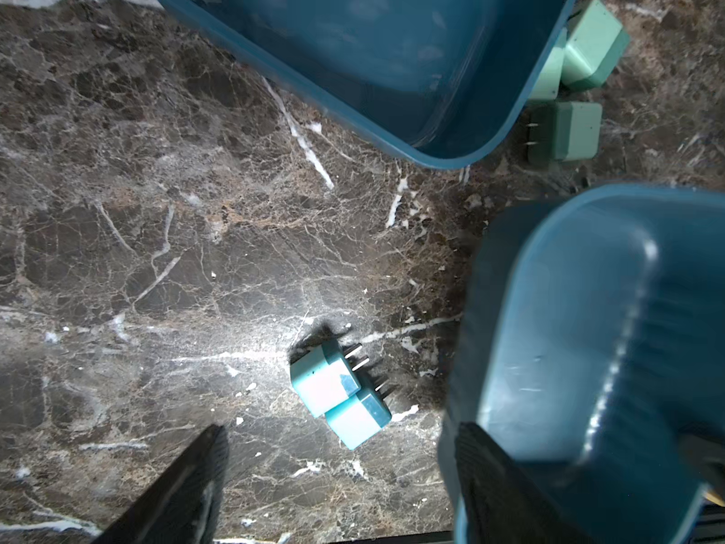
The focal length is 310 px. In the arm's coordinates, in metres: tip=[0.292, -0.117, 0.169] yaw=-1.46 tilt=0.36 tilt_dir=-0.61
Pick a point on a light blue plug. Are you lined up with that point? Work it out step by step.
Light blue plug: pixel (358, 418)
Going straight down, the gripper lands at: (292, 294)
Error right in the image ≈ 0.048 m
Error up in the image ≈ -0.095 m
Image right, in the arm's axes = (cos(yaw), sin(yaw)) = (cos(-1.46), sin(-1.46)) = (0.111, -0.994)
Image up, in the arm's axes = (-sin(yaw), cos(yaw)) = (0.994, 0.111)
Move = error right * image right + error up * image up = 0.048 * (0.111, -0.994) + (-0.095) * (0.994, 0.111) = (-0.089, -0.058) m
New position = tip + move = (0.292, -0.117) + (-0.089, -0.058) = (0.203, -0.175) m
Distance to move = sqrt((-0.089)^2 + (-0.058)^2) = 0.106 m
Lined up (within 0.02 m)? 0.106 >= 0.02, so no
